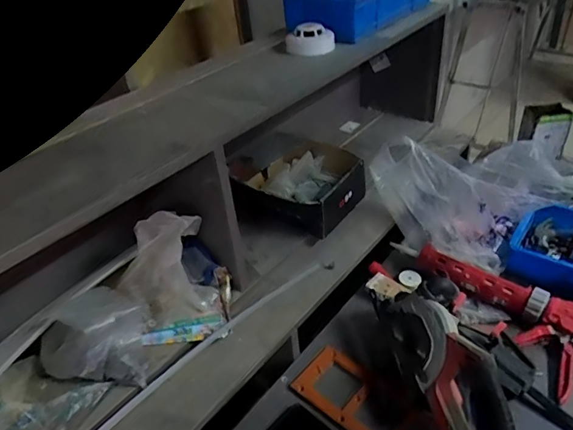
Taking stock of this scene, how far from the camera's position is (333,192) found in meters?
0.949

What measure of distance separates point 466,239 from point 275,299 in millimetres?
453

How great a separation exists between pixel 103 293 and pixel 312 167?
548mm

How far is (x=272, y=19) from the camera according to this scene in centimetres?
110.1

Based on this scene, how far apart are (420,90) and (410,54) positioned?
103mm

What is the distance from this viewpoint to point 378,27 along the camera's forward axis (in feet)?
3.217

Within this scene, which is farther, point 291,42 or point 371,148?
point 371,148

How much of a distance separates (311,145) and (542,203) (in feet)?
1.647

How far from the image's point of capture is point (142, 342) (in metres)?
0.746

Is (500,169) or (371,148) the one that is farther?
(371,148)

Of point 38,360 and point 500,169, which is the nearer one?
point 38,360

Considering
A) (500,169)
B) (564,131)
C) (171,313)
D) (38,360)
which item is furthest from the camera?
(564,131)

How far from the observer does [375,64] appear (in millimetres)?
1358

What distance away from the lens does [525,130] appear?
1.309 meters

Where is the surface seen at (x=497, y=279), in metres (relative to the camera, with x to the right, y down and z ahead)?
(0.416, 0.128, 0.921)

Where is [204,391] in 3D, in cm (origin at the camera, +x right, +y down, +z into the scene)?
(-13.1, 28.0, 74.1)

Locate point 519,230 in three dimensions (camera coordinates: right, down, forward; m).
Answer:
(0.488, 0.033, 0.978)

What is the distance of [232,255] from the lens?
2.729 feet

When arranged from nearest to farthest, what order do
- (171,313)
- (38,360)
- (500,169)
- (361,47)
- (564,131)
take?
(38,360)
(171,313)
(500,169)
(361,47)
(564,131)

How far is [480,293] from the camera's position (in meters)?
0.936

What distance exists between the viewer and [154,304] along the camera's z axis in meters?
0.809

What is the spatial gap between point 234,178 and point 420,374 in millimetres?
531

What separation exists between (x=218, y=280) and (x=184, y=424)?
261mm
